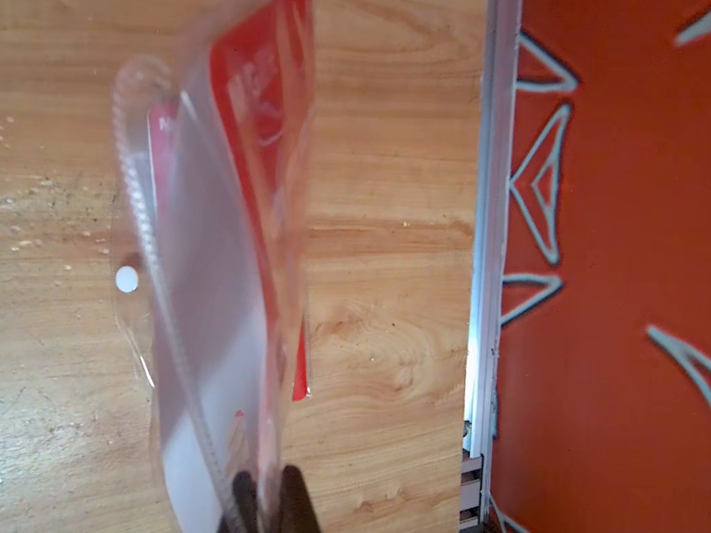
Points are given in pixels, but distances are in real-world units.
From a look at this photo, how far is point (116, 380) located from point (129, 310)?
0.116ft

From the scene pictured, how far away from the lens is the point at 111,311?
0.217 metres

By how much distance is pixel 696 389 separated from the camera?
30.4 cm

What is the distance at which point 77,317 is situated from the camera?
0.686 ft

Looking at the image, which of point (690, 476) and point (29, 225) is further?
point (690, 476)

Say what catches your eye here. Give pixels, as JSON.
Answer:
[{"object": "clear red-carded pouch", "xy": [224, 261]}]

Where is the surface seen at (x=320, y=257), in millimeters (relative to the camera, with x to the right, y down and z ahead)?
(-23, -6, 273)

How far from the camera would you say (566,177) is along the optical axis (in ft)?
1.136

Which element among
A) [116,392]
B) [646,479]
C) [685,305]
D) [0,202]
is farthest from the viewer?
[646,479]

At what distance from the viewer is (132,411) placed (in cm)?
23.0

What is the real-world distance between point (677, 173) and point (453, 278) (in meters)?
0.134

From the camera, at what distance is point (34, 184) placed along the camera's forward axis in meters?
0.190

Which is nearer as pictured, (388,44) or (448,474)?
(388,44)

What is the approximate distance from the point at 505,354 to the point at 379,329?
0.143m

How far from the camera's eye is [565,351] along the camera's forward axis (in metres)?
0.359

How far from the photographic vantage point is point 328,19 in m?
0.253

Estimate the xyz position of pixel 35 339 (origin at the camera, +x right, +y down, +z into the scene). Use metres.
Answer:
(-0.157, 0.034, 0.201)

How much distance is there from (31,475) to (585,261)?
35.5 cm
